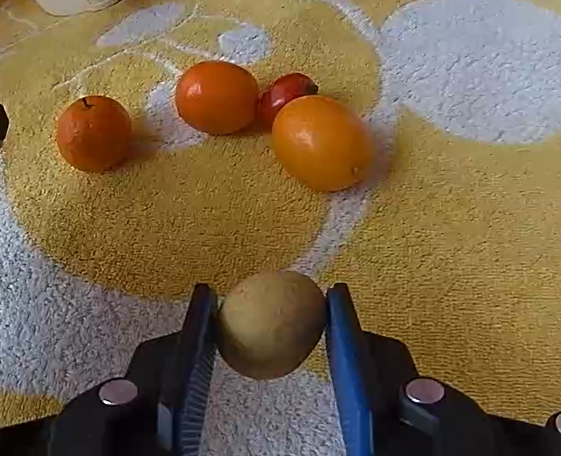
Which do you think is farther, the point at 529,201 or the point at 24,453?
the point at 529,201

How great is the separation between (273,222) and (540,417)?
131 millimetres

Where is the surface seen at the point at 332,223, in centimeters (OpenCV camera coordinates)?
(2.2, -0.2, 20.4)

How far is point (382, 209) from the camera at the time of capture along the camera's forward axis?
205 millimetres

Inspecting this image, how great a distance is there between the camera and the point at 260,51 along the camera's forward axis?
27.3 centimetres

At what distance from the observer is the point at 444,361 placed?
16.1 cm

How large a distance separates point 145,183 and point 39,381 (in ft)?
0.350

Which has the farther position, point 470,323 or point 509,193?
point 509,193

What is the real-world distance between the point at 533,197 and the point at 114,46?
10.74 inches

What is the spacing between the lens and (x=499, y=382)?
0.501ft

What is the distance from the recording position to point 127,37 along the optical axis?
31.6cm

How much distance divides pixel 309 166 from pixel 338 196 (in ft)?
0.069

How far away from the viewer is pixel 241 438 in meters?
0.155

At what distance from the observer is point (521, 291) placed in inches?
6.74

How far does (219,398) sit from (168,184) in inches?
4.26

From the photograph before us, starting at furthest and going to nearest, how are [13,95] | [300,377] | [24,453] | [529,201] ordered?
[13,95] → [529,201] → [300,377] → [24,453]

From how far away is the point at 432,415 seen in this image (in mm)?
74

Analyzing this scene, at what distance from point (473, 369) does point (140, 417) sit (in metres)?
0.121

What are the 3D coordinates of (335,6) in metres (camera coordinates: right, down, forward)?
(0.037, -0.147, 0.304)

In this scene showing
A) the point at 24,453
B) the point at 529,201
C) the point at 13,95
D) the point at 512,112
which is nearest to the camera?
the point at 24,453

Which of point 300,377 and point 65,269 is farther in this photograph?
point 65,269

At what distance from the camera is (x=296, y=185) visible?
21.8cm

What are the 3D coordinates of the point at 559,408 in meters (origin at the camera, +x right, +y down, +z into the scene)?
(0.095, 0.064, 0.142)
